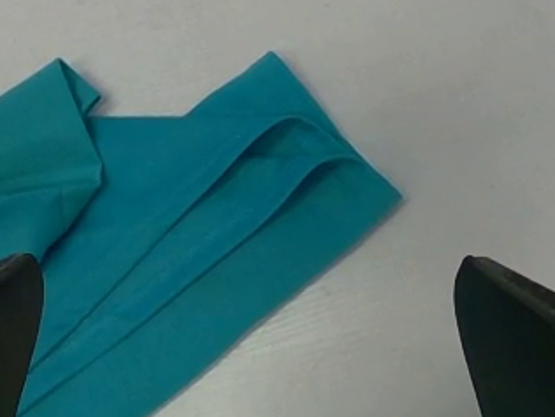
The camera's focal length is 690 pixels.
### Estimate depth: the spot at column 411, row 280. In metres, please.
Roughly 0.351 m from the viewpoint.

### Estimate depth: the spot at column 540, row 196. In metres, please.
Roughly 0.354 m from the viewpoint.

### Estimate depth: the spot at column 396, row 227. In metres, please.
Roughly 0.358 m from the viewpoint.

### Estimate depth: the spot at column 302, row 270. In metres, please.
Roughly 0.355 m from the viewpoint.

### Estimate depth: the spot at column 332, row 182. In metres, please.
Roughly 0.360 m from the viewpoint.

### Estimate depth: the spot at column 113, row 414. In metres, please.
Roughly 0.349 m from the viewpoint.

